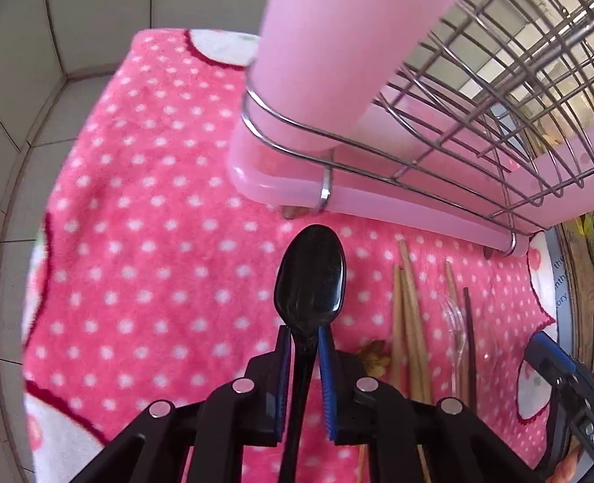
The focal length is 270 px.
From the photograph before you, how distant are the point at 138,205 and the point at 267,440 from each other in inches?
5.32

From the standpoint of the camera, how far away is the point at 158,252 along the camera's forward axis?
0.132 metres

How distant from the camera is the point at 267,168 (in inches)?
5.20

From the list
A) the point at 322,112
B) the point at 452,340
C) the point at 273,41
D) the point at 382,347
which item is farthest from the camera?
the point at 452,340

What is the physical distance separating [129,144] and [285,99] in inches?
4.23

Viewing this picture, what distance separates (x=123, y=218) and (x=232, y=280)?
0.240 ft

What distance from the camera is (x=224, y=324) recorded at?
0.131 metres

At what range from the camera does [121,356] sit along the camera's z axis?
0.107 meters

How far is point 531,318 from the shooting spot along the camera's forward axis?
0.207 metres

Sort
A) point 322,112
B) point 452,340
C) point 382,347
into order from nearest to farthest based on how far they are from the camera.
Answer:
point 322,112, point 382,347, point 452,340

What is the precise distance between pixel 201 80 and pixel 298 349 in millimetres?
194

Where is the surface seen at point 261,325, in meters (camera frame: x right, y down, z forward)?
(-0.019, 0.043, 0.137)

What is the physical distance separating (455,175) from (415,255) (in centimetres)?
6.8

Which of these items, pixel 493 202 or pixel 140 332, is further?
pixel 493 202

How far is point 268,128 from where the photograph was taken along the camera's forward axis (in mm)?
120

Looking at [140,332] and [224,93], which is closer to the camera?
[140,332]

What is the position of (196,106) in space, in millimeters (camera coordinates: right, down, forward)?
(-70, -95, 164)

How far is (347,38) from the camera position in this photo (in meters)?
0.070

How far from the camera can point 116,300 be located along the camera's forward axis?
0.116 metres

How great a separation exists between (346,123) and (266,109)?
1.47 inches

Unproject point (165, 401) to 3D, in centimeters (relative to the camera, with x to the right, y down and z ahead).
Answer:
(-4.1, 4.8, 6.6)

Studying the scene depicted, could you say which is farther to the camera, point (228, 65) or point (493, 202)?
point (228, 65)

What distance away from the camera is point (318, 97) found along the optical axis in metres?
0.099
